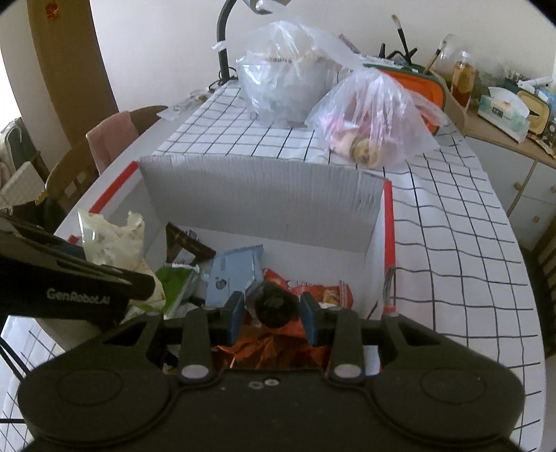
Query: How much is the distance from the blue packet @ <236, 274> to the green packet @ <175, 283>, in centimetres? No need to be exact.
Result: Just about 6 cm.
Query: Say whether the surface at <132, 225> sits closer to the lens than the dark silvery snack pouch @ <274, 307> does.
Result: No
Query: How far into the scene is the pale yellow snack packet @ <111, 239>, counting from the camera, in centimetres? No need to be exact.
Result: Roughly 15 cm.
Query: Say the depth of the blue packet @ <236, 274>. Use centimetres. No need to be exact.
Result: 25 cm or so.
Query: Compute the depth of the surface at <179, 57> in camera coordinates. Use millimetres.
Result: Close to 740 mm.
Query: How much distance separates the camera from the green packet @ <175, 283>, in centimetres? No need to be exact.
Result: It's about 24 cm away.
